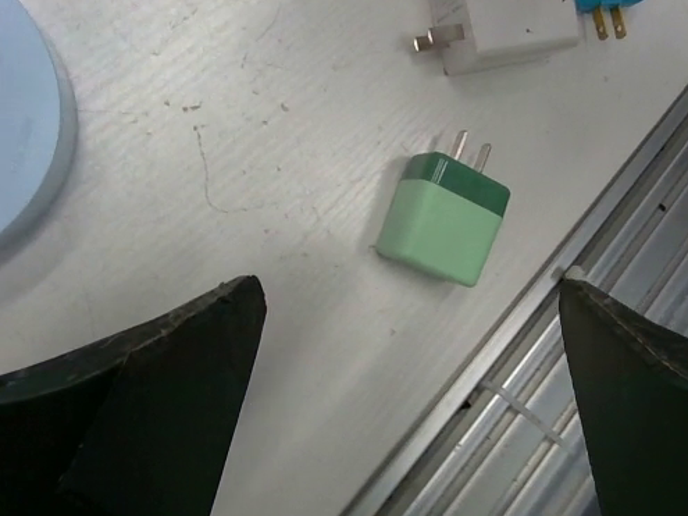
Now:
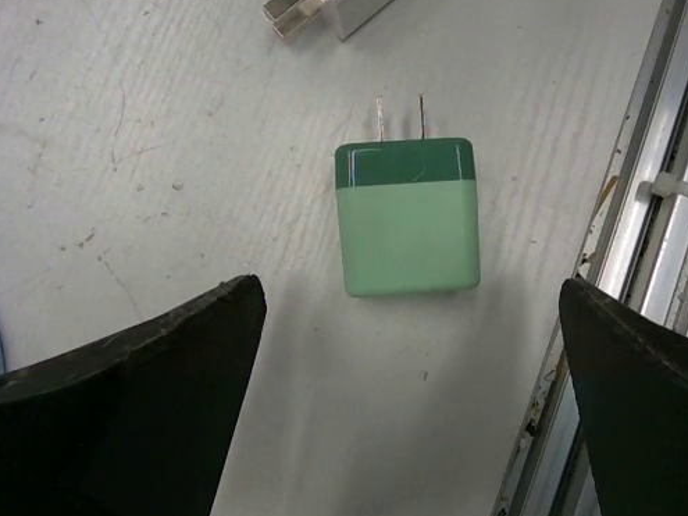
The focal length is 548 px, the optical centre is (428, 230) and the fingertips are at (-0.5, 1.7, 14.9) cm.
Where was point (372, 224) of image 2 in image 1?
[433, 214]
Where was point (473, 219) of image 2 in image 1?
[490, 242]
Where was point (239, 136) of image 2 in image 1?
[347, 97]
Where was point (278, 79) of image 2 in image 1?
[393, 73]
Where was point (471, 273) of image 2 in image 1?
[474, 277]
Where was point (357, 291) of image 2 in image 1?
[399, 254]
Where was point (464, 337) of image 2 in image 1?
[427, 315]
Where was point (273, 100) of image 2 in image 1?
[382, 85]
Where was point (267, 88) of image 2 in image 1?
[383, 74]
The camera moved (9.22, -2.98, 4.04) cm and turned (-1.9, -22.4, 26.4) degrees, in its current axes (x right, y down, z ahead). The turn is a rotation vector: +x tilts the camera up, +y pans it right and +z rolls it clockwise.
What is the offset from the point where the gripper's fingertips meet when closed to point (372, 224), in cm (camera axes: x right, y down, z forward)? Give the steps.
In image 1: (433, 214)
Lens distortion: small
Without the rotation = (433, 214) rotated by (1.9, 22.4, -26.4) degrees = (639, 142)
Disparity in x = 639 − 372 = 267 px
Pixels from centre = 639 − 428 = 211 px
Depth = (focal length × move right − pixels from centre × move ahead) / disparity = (548 × 9.22 − 211 × 4.04) / 267 = (5052.56 − 852.44) / 267 = 4200.12 / 267 = 15.7 cm
Right of the camera = (x − centre x) × depth / focal length = (372 − 428) × 15.7 / 548 = -1.6 cm
Down from the camera = (y − centre y) × depth / focal length = (224 − 230) × 15.7 / 548 = -0.2 cm
Offset = (right, down, depth) − fingertips = (-1.6, -0.2, 15.7) − (-0.5, 1.7, 14.9) = (-1.1, -1.9, 0.8) cm
Would closing now pinch that exact spot? no
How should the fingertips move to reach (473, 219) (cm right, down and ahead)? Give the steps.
In image 1: (490, 242)
Lens distortion: small
Without the rotation = (490, 242) rotated by (1.9, 22.4, -26.4) degrees = (716, 139)
Disparity in x = 716 − 473 = 243 px
Pixels from centre = 716 − 428 = 288 px
Depth = (focal length × move right − pixels from centre × move ahead) / disparity = (548 × 9.22 − 288 × 4.04) / 243 = (5052.56 − 1163.52) / 243 = 3889.04 / 243 = 16.0 cm
Right of the camera = (x − centre x) × depth / focal length = (473 − 428) × 16.0 / 548 = 1.3 cm
Down from the camera = (y − centre y) × depth / focal length = (219 − 230) × 16.0 / 548 = -0.3 cm
Offset = (right, down, depth) − fingertips = (1.3, -0.3, 16.0) − (-0.5, 1.7, 14.9) = (1.8, -2.0, 1.1) cm
Would closing now pinch that exact spot? no
